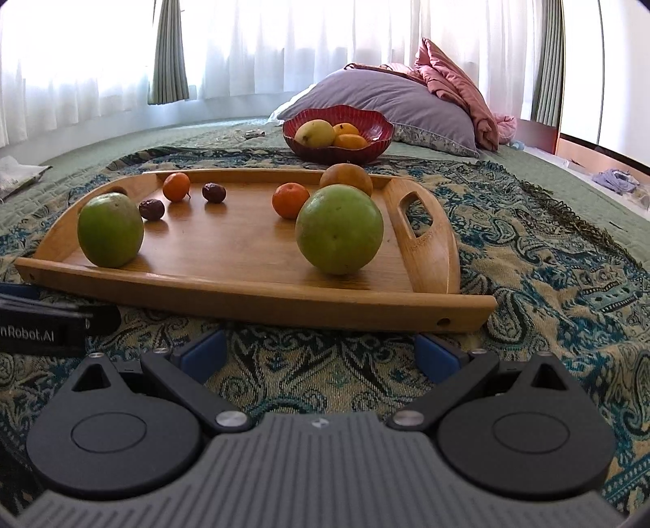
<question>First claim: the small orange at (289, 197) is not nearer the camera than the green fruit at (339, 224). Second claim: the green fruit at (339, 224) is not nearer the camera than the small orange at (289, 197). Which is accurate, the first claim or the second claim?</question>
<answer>the first claim</answer>
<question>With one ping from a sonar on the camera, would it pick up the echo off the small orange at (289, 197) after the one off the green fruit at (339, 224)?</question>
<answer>yes</answer>
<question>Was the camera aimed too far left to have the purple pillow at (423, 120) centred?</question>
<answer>yes</answer>
